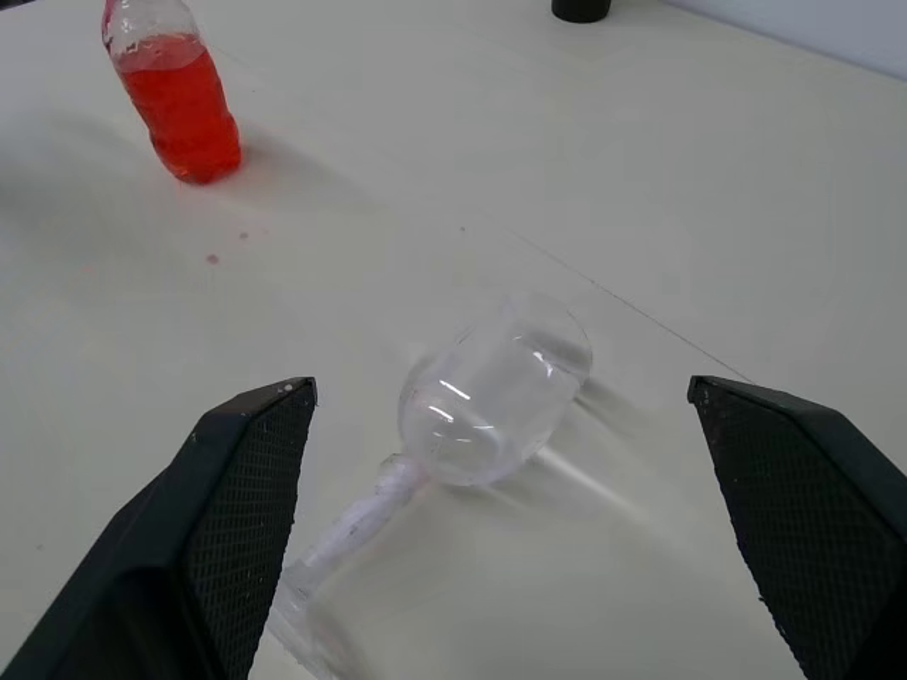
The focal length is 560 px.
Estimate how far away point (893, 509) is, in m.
0.060
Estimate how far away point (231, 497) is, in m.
0.067
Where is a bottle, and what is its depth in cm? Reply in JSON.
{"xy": [152, 41], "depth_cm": 34.5}
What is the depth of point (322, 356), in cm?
31.5
